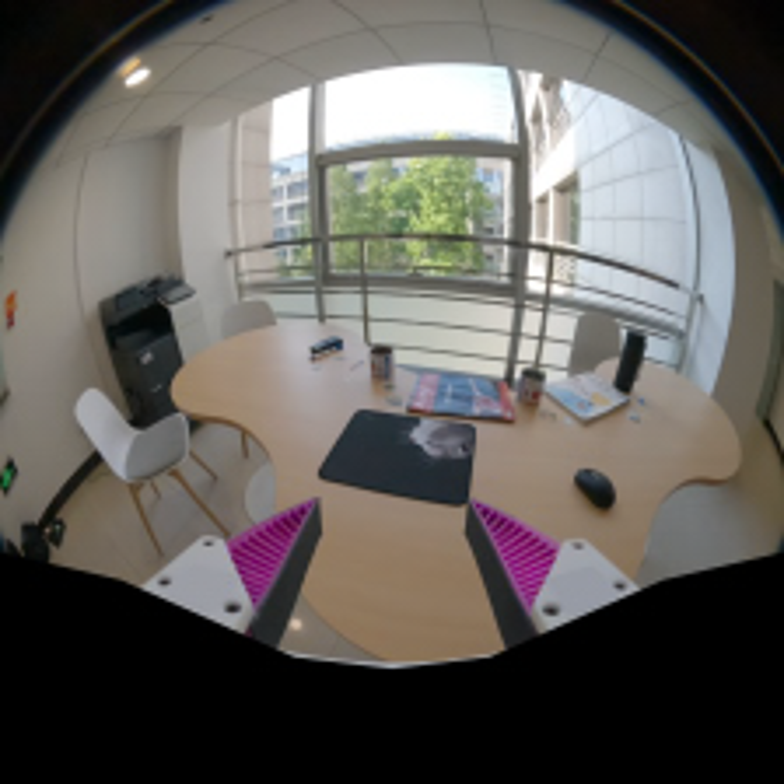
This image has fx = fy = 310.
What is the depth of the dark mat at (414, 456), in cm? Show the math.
Actual size ~ 28.5 cm
Edge pixels: (338, 444), (469, 466)
Apparent size = sqrt((469 - 338)**2 + (466 - 444)**2) = 133 px
Distance = focal length * actual size / apparent size = 310 * 28.5 / 133 = 66.4 cm
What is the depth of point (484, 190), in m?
1.684
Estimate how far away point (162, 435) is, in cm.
112.3
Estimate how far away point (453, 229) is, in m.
1.885
